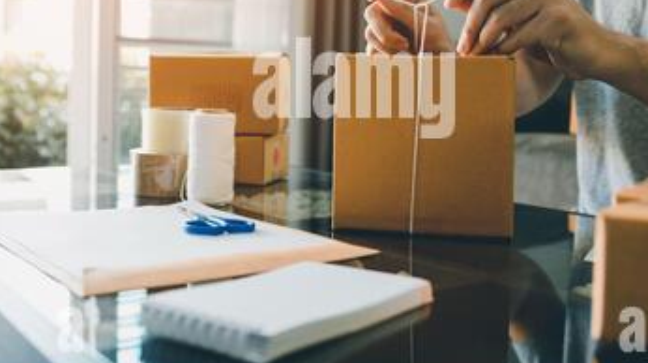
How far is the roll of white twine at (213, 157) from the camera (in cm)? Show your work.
Edges: (212, 109), (209, 205)
Real size parallel to the image plane ≈ 12.2 cm
Size in the image = √((212 − 209)² + (205 − 109)²) = 96 px
Focal length ≈ 760 px
Depth = focal length × real size / size in the image = 760 × 12.2 / 96 = 96.6 cm
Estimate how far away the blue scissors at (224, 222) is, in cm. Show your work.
Edges: (183, 224), (255, 224)
Real size parallel to the image plane ≈ 7.1 cm
Size in the image = 255 − 183 = 72 px
Depth = focal length × real size / size in the image = 760 × 7.1 / 72 = 74.9 cm
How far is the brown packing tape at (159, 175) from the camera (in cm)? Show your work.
Edges: (133, 175), (185, 175)
Real size parallel to the image plane ≈ 7.1 cm
Size in the image = 185 − 133 = 52 px
Depth = focal length × real size / size in the image = 760 × 7.1 / 52 = 103.8 cm
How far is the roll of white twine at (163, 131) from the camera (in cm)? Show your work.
Edges: (141, 131), (188, 131)
Real size parallel to the image plane ≈ 6.5 cm
Size in the image = 188 − 141 = 47 px
Depth = focal length × real size / size in the image = 760 × 6.5 / 47 = 105.1 cm
